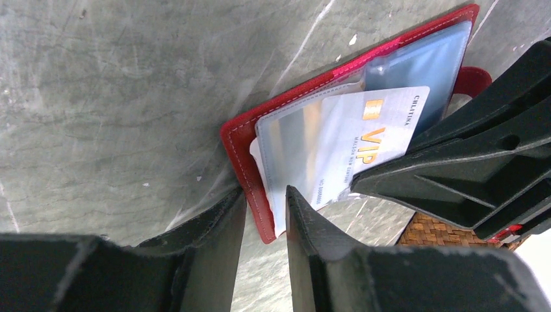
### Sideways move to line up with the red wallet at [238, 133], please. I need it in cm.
1.0 left

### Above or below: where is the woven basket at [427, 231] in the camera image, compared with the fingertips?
below

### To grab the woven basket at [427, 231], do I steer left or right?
right

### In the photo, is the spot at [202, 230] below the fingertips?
yes

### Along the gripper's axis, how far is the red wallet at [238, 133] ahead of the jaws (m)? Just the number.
0.006

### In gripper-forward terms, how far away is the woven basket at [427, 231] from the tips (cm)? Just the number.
5.5

